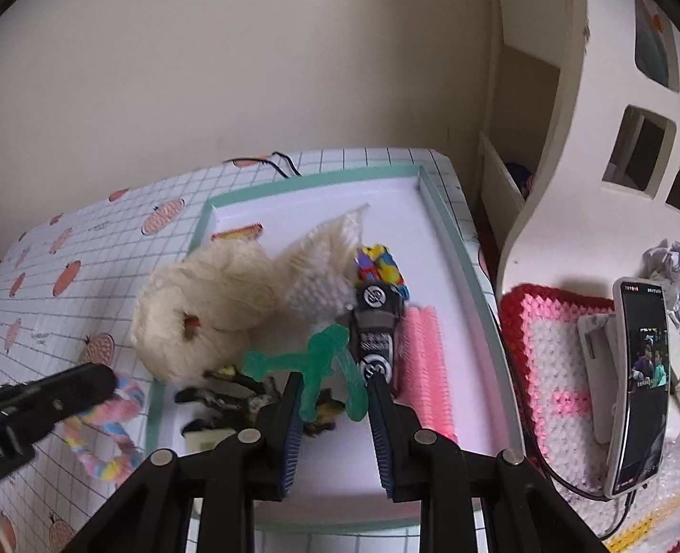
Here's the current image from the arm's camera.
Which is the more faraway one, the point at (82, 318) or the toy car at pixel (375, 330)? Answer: Farther: the point at (82, 318)
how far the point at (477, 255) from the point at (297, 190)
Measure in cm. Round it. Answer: It's about 19 centimeters.
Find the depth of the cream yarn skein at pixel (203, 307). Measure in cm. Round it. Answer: It's 17 centimeters away.
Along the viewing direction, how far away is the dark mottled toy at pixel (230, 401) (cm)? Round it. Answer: Roughly 15 centimeters from the viewpoint.
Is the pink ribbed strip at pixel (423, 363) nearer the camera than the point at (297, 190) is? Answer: Yes.
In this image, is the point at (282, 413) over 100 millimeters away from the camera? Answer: No.
